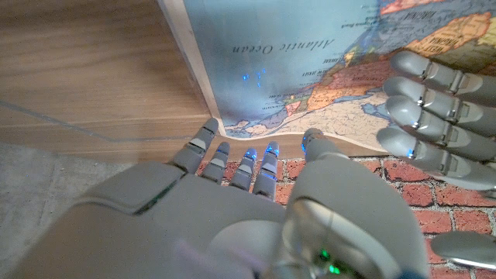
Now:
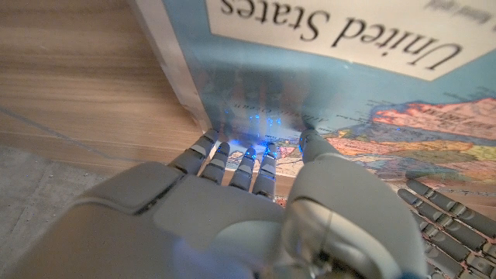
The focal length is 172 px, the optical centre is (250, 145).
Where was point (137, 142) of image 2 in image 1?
[136, 116]
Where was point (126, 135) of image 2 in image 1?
[122, 108]
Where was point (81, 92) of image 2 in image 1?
[58, 55]
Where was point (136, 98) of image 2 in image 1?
[121, 53]
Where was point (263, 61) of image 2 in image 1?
out of view
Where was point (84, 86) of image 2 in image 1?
[59, 45]
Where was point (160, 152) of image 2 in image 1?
[162, 124]
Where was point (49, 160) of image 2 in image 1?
[56, 153]
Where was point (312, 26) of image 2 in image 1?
out of view
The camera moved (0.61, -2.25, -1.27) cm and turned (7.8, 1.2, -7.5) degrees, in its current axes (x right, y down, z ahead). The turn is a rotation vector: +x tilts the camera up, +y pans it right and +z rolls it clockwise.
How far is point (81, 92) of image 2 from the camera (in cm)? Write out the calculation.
Match in image 1: (58, 55)
Lens distortion: small, but non-square pixels can throw off triangulation
Depth ≈ 15.6 cm
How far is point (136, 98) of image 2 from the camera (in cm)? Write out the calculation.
Match in image 1: (121, 53)
Lens distortion: small, but non-square pixels can throw off triangulation
Depth ≈ 15.7 cm
